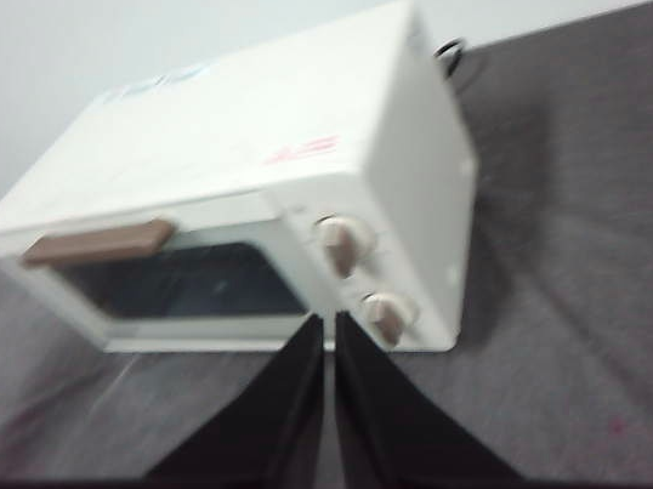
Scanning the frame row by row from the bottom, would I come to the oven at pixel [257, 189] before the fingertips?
No.
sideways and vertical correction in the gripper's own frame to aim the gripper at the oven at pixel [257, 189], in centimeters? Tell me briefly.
The gripper should go 4.0 cm left and 3.8 cm down.
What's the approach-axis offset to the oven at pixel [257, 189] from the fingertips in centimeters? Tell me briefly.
Close to 19.4 cm.
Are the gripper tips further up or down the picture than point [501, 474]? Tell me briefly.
In the picture, the gripper tips appear further up.
